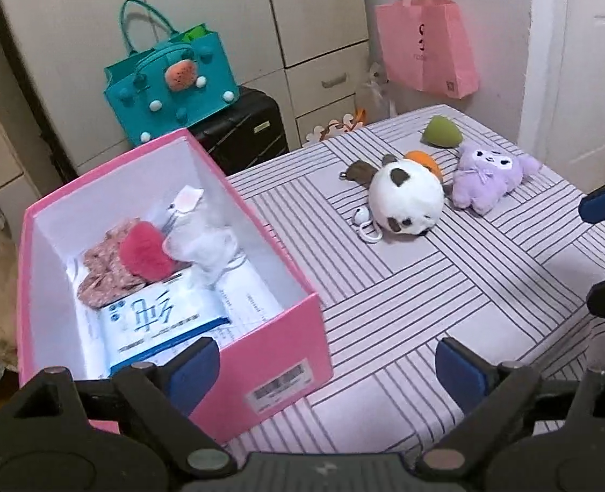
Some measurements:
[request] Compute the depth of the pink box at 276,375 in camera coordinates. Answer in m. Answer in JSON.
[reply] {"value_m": 0.246}
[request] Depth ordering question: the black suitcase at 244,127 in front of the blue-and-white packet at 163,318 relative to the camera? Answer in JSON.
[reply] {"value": false}
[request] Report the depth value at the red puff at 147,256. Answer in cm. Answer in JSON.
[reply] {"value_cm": 35.7}
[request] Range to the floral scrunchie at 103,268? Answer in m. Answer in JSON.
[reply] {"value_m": 0.382}
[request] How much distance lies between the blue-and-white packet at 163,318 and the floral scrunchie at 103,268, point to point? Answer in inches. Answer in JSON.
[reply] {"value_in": 4.0}
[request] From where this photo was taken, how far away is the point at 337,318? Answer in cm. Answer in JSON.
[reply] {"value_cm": 33.6}
